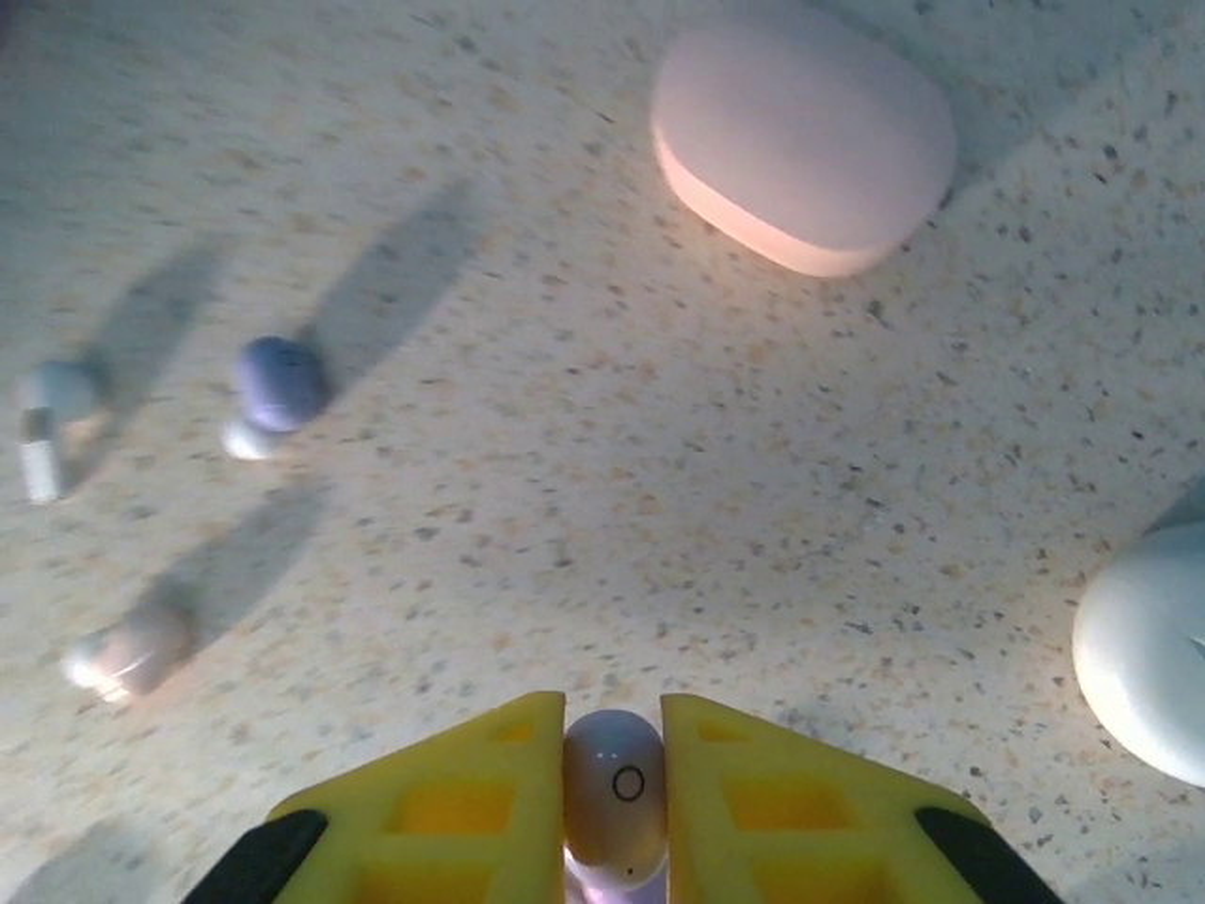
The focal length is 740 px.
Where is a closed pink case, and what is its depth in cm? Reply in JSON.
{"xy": [806, 136], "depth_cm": 13.7}
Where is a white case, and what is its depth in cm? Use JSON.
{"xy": [1149, 652], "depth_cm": 13.3}
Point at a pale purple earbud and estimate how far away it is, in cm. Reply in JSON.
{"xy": [616, 782], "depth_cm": 8.5}
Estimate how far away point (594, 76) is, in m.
0.167
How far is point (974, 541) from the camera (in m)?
0.155
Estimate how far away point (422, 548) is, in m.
0.167
